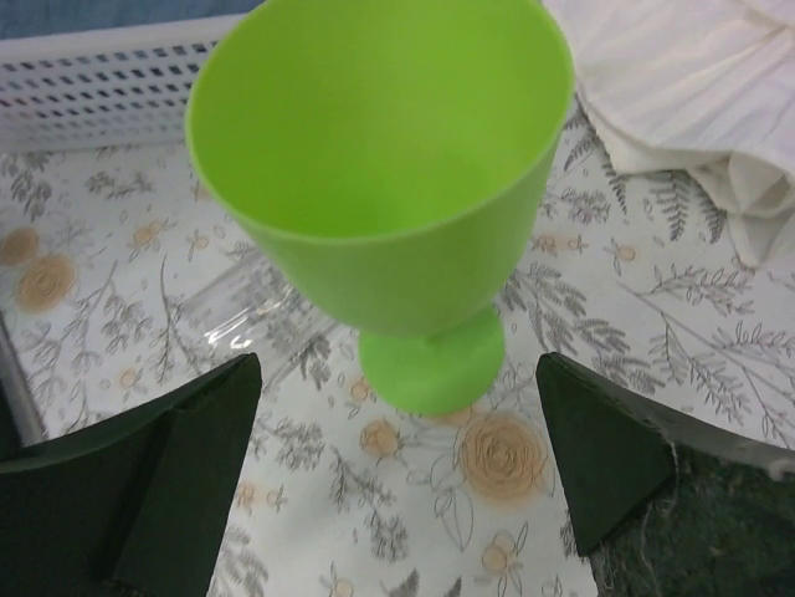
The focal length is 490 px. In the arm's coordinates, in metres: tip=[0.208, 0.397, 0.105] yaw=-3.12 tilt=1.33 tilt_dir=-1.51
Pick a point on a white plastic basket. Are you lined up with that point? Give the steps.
White plastic basket: pixel (87, 90)
Spot straight below the gripper: (399, 364)
Offset right in the picture ~ -0.179 m
Offset up in the picture ~ 0.174 m
Picture right, in the arm's axes = (cos(yaw), sin(yaw)) = (cos(-3.12), sin(-3.12)) = (-1.000, -0.022)
Picture up, in the arm's axes = (-sin(yaw), cos(yaw)) = (0.022, -1.000)
Move = offset right * picture right + offset up * picture up = -0.179 * (-1.000, -0.022) + 0.174 * (0.022, -1.000) = (0.183, -0.170) m
Goal = tip + move = (0.208, 0.397) + (0.183, -0.170) = (0.391, 0.227) m
Distance to move = sqrt(0.183**2 + (-0.170)**2) = 0.250 m
Lined up (within 0.02 m)? 0.250 >= 0.02, so no
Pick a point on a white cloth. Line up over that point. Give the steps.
White cloth: pixel (686, 81)
Spot straight below the gripper: (399, 364)
Offset right in the picture ~ 0.150 m
Offset up in the picture ~ 0.181 m
Picture right, in the arm's axes = (cos(yaw), sin(yaw)) = (cos(-3.12), sin(-3.12)) = (-1.000, -0.022)
Picture up, in the arm's axes = (-sin(yaw), cos(yaw)) = (0.022, -1.000)
Move = offset right * picture right + offset up * picture up = 0.150 * (-1.000, -0.022) + 0.181 * (0.022, -1.000) = (-0.146, -0.184) m
Goal = tip + move = (0.208, 0.397) + (-0.146, -0.184) = (0.062, 0.213) m
Distance to move = sqrt((-0.146)**2 + (-0.184)**2) = 0.235 m
Lined up already (within 0.02 m)? 0.235 >= 0.02, so no
